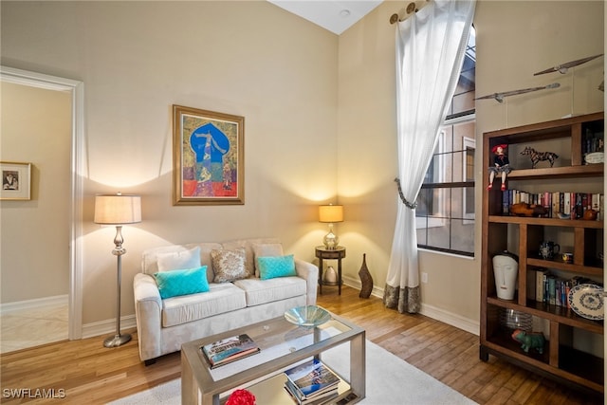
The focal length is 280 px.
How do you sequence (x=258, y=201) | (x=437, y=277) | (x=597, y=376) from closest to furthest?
(x=597, y=376) < (x=437, y=277) < (x=258, y=201)

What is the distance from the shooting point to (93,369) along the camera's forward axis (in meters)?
2.24

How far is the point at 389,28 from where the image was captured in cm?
372

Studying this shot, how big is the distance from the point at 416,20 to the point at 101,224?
407 cm

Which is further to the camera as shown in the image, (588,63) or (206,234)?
(206,234)

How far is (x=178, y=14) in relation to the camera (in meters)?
3.19

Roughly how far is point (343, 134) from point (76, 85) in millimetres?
3350

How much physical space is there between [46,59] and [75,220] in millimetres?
1512

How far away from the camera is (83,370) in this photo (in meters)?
2.22

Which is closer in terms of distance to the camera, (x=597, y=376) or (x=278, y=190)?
(x=597, y=376)

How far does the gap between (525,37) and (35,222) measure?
223 inches

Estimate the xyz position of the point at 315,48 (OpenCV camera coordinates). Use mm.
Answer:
(184, -2381, 4297)

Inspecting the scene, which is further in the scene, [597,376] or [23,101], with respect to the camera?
[23,101]

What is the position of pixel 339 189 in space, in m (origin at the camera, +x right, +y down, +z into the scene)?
(0.58, -0.22, 4.56)

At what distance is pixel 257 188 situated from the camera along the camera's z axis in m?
3.78

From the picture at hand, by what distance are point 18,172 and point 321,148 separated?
3.90m

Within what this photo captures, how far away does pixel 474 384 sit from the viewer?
2.06m

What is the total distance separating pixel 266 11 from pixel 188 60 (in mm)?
1399

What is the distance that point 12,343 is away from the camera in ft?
8.47

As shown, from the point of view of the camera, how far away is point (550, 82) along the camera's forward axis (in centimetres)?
234

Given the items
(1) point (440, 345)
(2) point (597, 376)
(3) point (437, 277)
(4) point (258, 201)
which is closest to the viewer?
(2) point (597, 376)

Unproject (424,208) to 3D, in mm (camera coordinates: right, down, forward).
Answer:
(1519, 71, 3482)

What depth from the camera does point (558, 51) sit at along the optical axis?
7.54 feet
